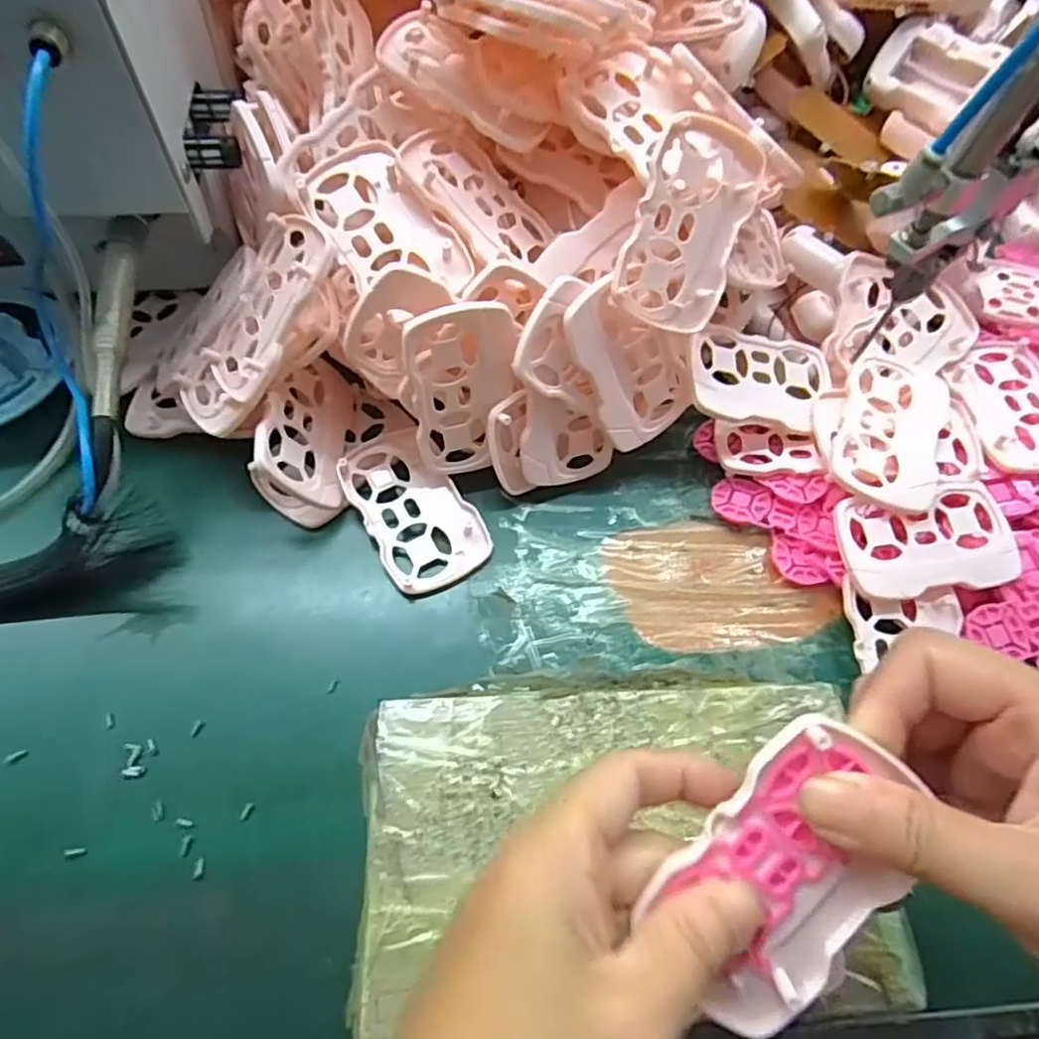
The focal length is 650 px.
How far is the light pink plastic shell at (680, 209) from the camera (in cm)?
30.1
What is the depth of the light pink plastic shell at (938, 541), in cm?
32.7
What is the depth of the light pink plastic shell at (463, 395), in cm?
32.4
